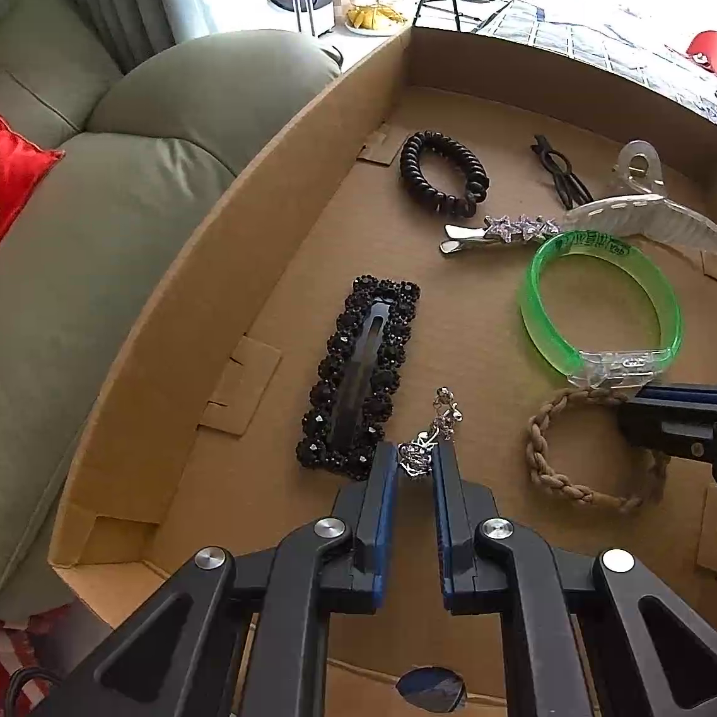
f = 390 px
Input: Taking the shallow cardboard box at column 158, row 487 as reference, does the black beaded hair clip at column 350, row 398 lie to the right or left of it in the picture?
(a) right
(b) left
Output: (a) right
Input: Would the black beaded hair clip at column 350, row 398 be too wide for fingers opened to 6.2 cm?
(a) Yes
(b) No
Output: (b) No
